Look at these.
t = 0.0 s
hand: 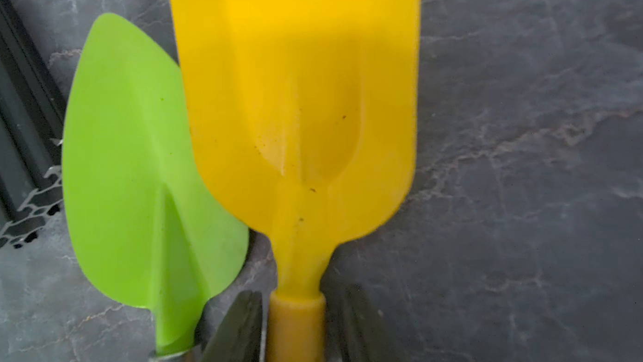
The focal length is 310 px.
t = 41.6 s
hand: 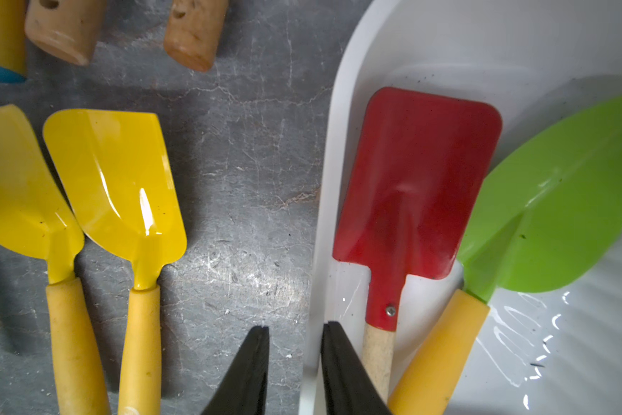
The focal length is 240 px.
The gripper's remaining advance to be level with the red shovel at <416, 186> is 2 inches.
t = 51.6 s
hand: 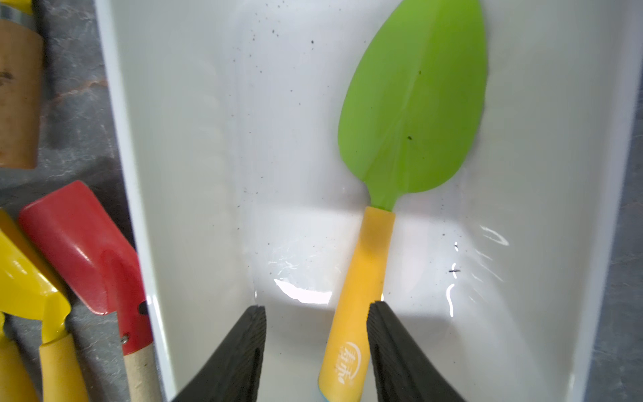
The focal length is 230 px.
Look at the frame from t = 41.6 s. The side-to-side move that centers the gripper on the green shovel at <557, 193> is 5 inches to the right.
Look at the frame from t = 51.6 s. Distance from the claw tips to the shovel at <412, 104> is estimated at 4 inches.
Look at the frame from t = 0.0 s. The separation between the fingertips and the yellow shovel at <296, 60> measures 3 inches.
